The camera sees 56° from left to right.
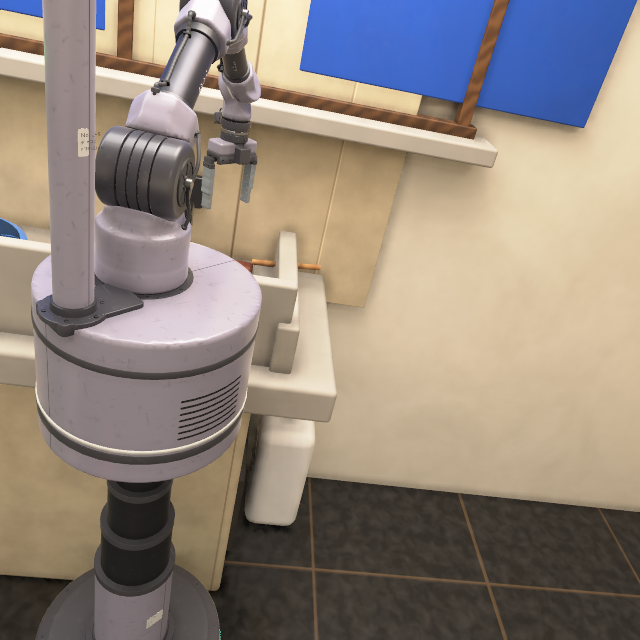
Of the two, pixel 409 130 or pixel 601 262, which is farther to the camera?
pixel 601 262

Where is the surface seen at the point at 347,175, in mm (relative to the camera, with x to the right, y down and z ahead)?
(75, -394, 1640)

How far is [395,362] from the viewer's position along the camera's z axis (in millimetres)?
2021

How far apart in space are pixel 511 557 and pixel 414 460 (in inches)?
18.59

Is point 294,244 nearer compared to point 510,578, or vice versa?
point 294,244

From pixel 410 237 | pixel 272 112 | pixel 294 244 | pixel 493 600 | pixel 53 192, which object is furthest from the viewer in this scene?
pixel 493 600

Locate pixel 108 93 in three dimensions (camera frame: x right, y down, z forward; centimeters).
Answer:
(-50.1, -53.7, 142.5)

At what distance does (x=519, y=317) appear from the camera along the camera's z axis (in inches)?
76.79

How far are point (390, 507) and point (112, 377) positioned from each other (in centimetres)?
164.3

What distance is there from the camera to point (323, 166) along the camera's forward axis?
162.3cm

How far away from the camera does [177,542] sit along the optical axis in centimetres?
167.8

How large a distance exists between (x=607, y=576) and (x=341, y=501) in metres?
0.99

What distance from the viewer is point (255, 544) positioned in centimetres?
198.0

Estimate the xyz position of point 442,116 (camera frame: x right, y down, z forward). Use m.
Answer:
(0.327, -0.543, 1.603)

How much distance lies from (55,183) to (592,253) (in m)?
1.61

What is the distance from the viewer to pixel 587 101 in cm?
156.4

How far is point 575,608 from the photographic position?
6.609 ft

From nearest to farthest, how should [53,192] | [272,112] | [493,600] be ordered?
1. [53,192]
2. [272,112]
3. [493,600]

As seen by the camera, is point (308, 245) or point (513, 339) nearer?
point (308, 245)

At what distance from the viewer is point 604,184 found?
1726 mm

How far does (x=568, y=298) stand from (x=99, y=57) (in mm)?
1516

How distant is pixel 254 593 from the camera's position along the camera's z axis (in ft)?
6.01

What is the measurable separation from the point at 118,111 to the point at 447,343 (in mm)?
1207
